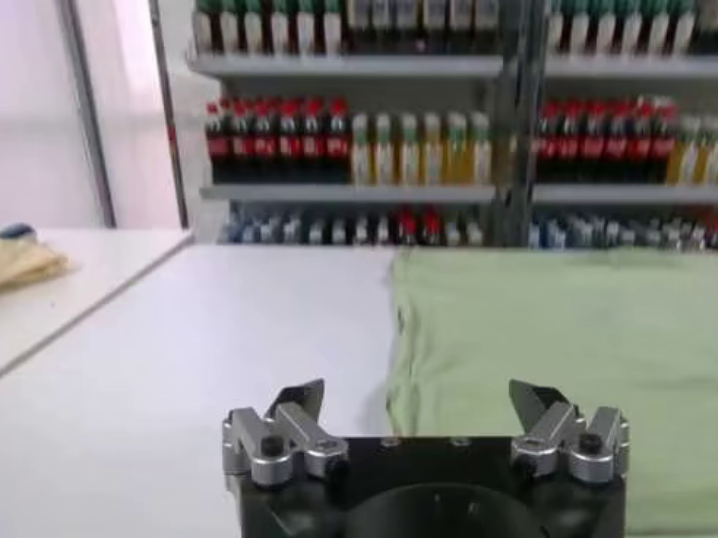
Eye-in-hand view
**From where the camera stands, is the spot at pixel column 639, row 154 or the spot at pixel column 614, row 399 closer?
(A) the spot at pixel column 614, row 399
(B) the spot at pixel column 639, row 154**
(A) the spot at pixel column 614, row 399

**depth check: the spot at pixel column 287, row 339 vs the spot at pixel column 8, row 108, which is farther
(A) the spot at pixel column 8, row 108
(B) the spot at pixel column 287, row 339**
(A) the spot at pixel column 8, row 108

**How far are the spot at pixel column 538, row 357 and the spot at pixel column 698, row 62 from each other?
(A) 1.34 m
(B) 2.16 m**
(A) 1.34 m

